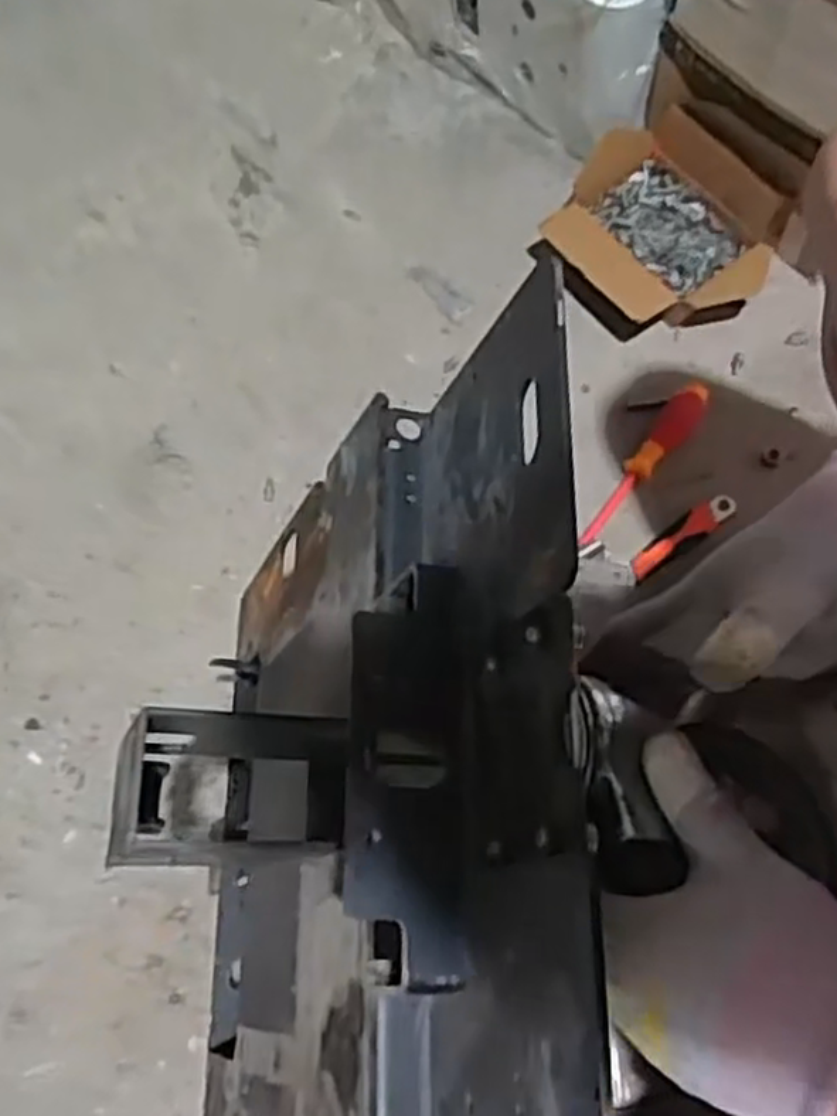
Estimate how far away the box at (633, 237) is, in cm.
100.4
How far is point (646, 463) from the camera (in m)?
0.926
